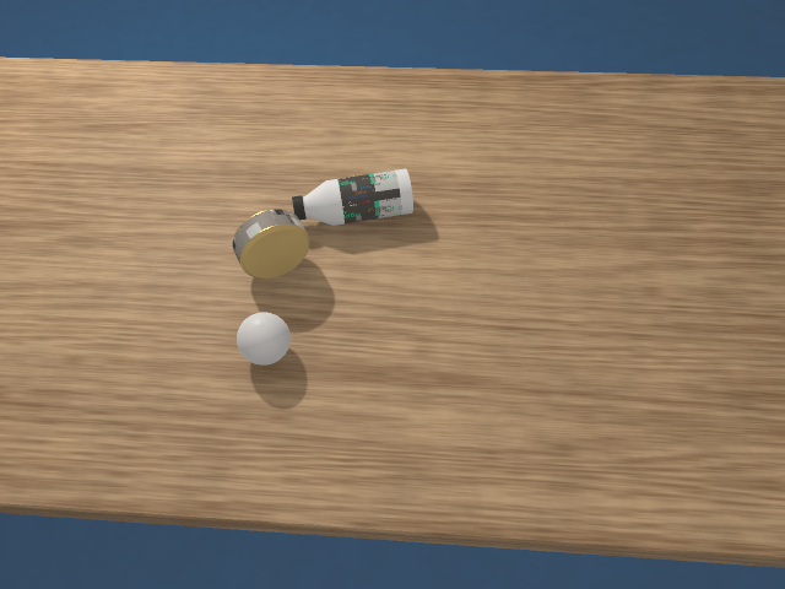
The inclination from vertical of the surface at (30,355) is 90°.
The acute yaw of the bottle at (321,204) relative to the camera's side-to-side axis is 11°.
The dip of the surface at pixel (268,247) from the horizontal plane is 90°.
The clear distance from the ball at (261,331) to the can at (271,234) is 6 centimetres.
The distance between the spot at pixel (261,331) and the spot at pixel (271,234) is 12 centimetres.
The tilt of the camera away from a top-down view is 36°.
